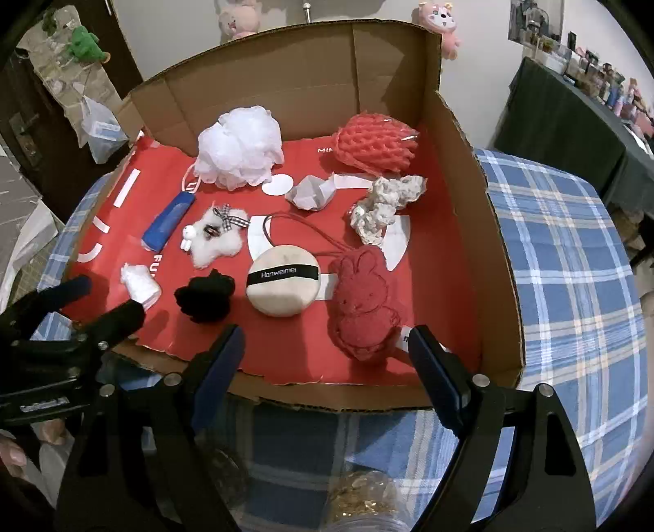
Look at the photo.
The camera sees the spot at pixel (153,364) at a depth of 0.126 meters.
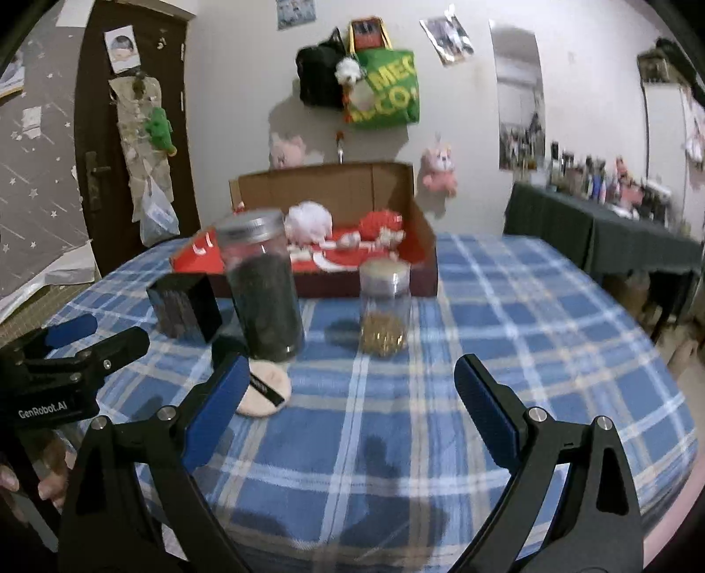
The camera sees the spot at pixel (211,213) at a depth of 1.496 meters.
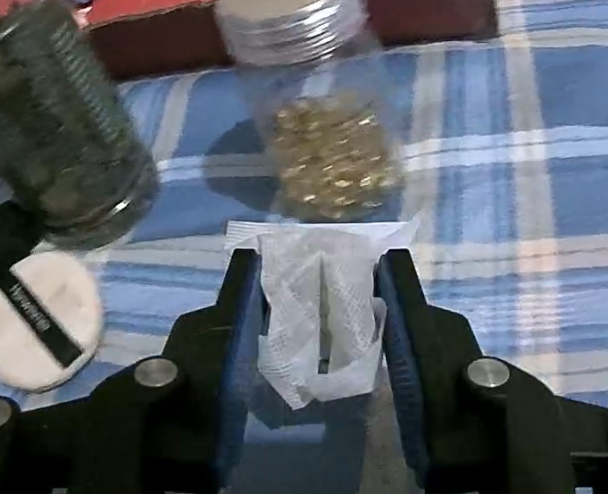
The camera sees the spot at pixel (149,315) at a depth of 0.178 meters.
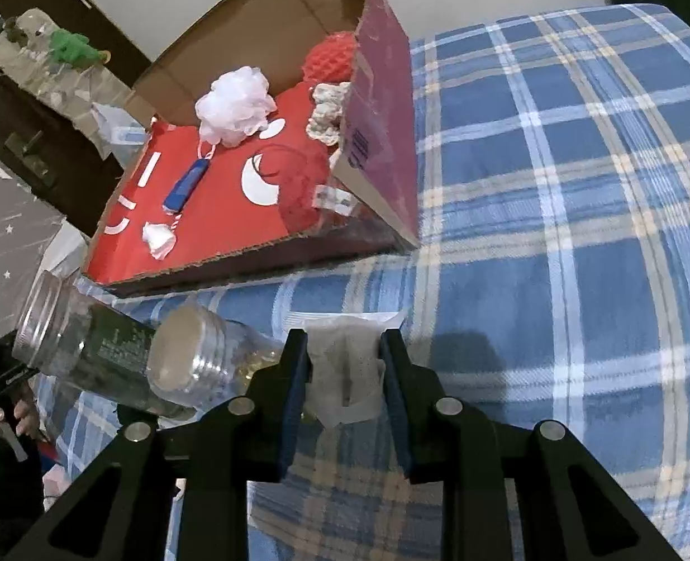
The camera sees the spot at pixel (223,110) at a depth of 0.308 meters.
